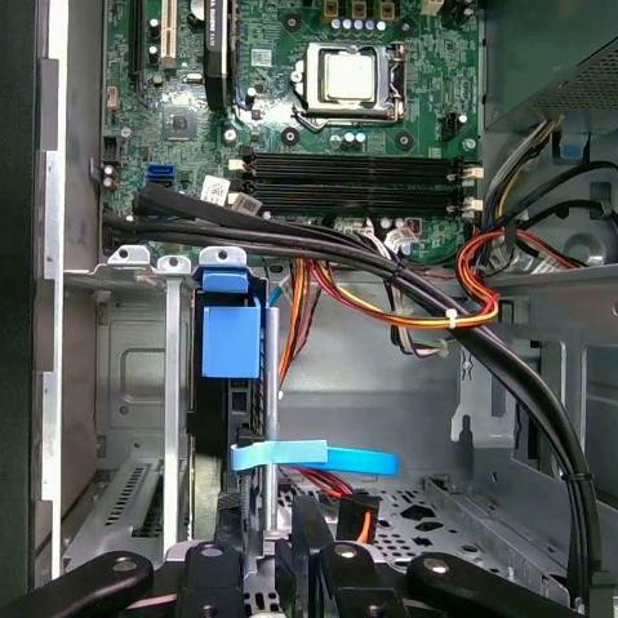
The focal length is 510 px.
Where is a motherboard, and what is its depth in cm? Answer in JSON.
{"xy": [329, 111], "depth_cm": 32.4}
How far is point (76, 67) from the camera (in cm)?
26.5
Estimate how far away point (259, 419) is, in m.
0.20
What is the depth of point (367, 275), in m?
0.34
